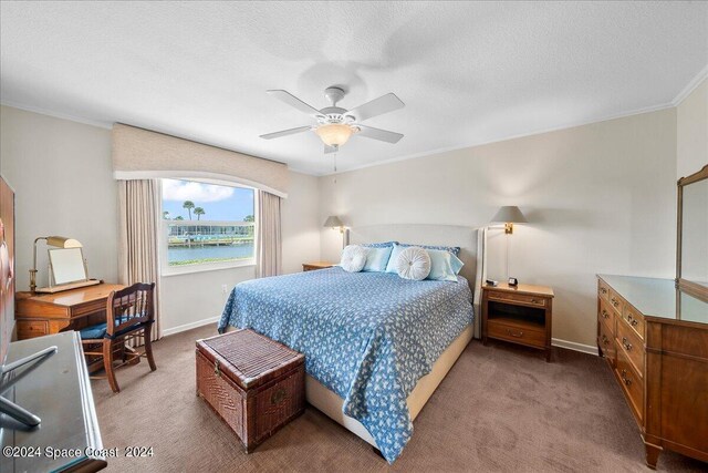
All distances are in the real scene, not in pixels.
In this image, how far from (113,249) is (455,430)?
151 inches

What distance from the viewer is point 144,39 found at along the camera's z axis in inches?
63.8

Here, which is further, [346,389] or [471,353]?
[471,353]

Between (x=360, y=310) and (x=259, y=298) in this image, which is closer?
(x=360, y=310)

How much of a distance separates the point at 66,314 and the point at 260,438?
187 cm

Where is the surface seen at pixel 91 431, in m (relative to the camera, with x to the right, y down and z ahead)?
(-0.78, 0.58, 0.78)

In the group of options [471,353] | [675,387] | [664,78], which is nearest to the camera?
[675,387]

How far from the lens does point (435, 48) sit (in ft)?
5.50

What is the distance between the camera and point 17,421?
31.7 inches

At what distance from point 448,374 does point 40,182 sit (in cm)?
434

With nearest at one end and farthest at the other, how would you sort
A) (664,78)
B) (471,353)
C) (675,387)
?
(675,387)
(664,78)
(471,353)

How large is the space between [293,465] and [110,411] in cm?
155

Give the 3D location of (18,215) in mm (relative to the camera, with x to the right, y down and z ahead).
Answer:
(-3101, -194, 2418)

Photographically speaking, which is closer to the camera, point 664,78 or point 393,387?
point 393,387

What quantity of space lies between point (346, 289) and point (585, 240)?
2639 millimetres

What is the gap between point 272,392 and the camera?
173 cm

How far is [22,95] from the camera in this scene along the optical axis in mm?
2285

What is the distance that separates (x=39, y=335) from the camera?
7.11ft

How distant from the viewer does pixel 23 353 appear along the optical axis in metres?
1.29

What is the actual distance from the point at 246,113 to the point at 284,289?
5.88 ft

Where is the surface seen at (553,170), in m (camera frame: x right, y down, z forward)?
(2.29, -0.76, 3.00)

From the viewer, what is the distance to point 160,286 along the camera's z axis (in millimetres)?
3361

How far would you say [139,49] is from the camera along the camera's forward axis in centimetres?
171
